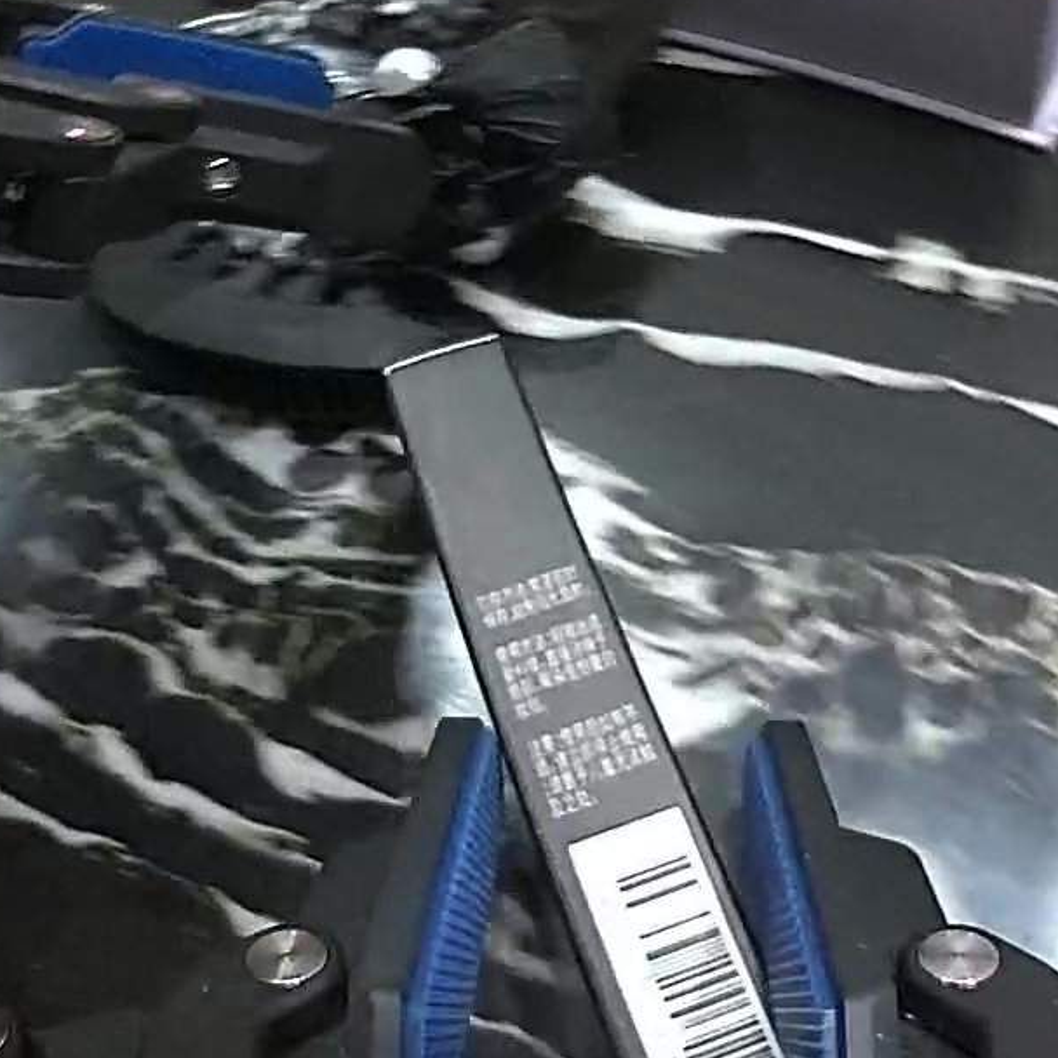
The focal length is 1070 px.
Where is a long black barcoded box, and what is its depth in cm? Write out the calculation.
Location: (594, 709)
Edge pixels: (519, 791), (665, 738)
Span in pixels = √((665 − 519)² + (791 − 738)²) = 155 px
True span ≈ 1.7 cm
Depth = focal length × true span / span in pixels = 1070 × 1.7 / 155 = 11.7 cm
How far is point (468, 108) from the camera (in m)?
0.181
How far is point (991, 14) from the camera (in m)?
0.192
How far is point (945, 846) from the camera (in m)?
0.132
